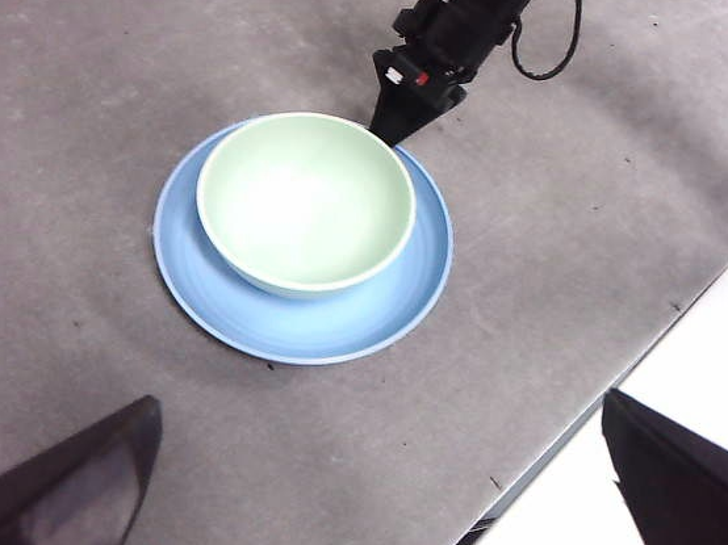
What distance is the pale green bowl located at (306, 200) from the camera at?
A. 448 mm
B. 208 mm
A
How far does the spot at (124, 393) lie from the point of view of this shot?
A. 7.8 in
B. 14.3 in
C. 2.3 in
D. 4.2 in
B
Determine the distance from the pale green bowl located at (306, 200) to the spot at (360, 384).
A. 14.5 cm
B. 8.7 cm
A
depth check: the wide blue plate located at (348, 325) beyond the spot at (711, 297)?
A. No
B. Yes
A
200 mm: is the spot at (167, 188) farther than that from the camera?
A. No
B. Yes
B
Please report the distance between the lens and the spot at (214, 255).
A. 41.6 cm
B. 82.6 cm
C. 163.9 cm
A
